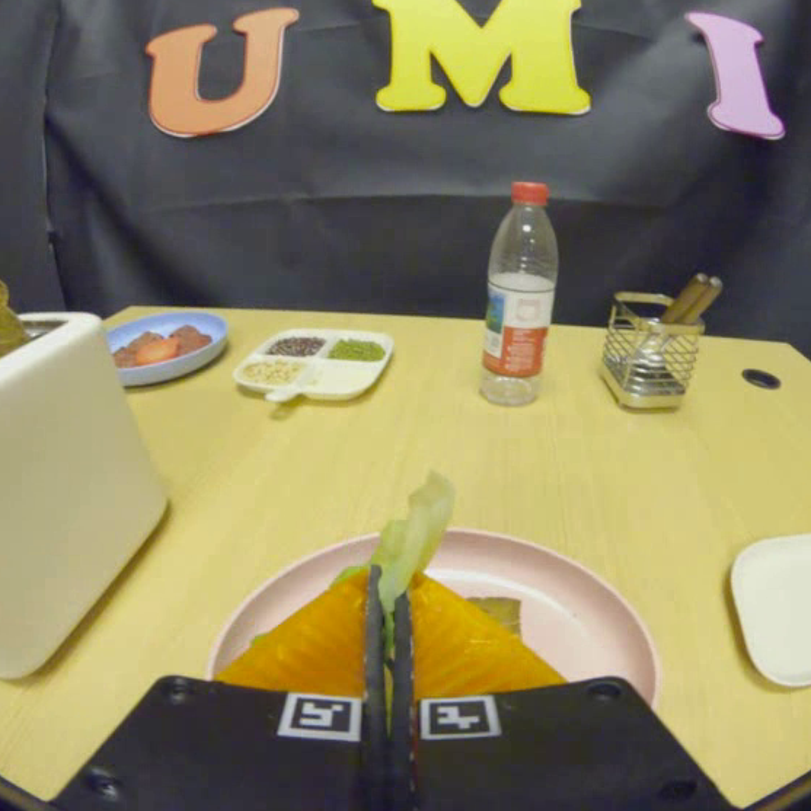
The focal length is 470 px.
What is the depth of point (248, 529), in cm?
29.1
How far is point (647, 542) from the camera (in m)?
0.268
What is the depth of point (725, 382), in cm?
48.2
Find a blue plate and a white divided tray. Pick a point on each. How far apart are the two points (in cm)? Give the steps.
Blue plate: at (139, 376), depth ≈ 46.3 cm
White divided tray: at (332, 380), depth ≈ 47.7 cm
Difference across the image ≈ 22.4 cm
Depth difference = 47.7 - 46.3 = 1.4 cm
Total distance = √(difference across the image² + depth difference²) = √(22.4² + 1.4²) = 22.4 cm
